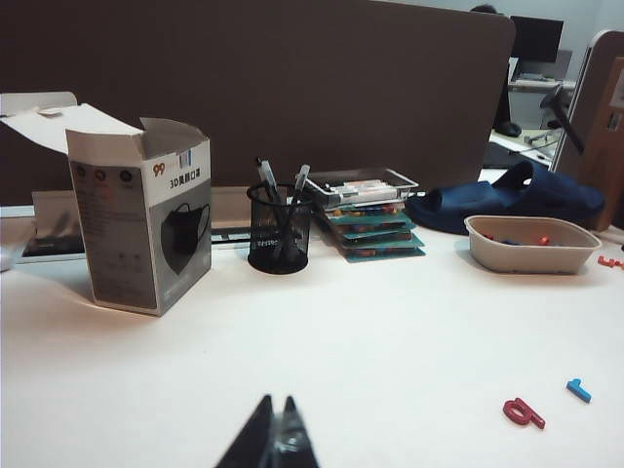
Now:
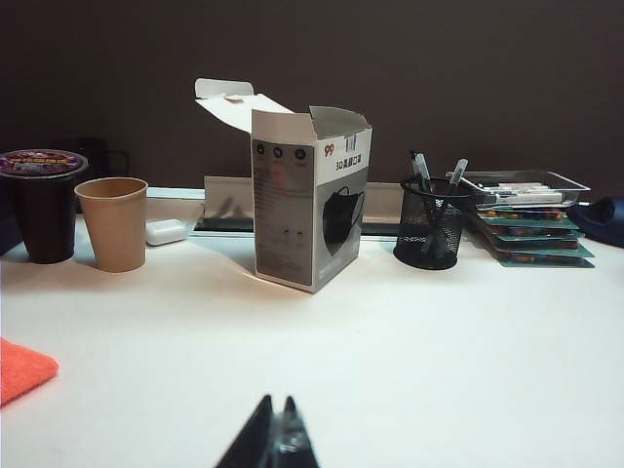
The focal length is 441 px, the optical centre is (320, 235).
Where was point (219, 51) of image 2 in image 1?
[35, 54]
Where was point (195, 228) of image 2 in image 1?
[24, 253]
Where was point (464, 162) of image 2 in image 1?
[306, 167]
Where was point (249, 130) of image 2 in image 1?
[65, 151]
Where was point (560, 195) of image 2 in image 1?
[395, 191]
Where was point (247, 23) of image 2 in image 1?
[65, 24]
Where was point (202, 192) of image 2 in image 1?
[32, 209]
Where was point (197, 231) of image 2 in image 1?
[26, 257]
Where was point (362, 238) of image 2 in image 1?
[214, 247]
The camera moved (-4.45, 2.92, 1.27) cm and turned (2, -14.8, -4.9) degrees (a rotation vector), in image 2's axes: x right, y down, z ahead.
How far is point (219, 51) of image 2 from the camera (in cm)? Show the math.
Same point in image 1: (35, 54)
Lens distortion: small
Without the rotation = (35, 54) rotated by (-2, 14.8, 4.9) degrees = (192, 75)
Disparity in x = 192 − 219 = -27 px
Pixels from centre = 192 − 320 = -128 px
Depth = (focal length × move right − pixels from centre × move ahead) ÷ disparity = (441 × (-4.45) − (-128) × 1.27) ÷ (-27) = (-1962.45 − (-162.56)) ÷ (-27) = -1799.89 ÷ (-27) = 66.7 cm
